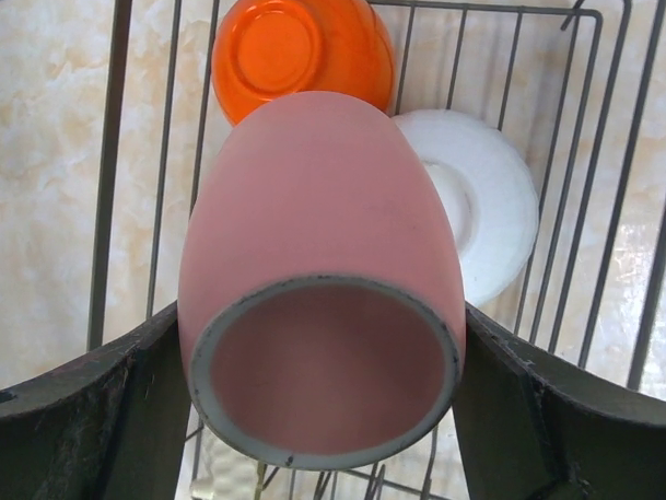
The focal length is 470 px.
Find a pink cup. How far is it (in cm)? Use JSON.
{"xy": [322, 307], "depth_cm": 10.5}
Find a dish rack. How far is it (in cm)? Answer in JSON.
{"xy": [580, 21], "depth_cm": 27.4}
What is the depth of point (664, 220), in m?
0.273
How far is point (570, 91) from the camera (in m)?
0.280
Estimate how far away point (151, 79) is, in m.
0.354
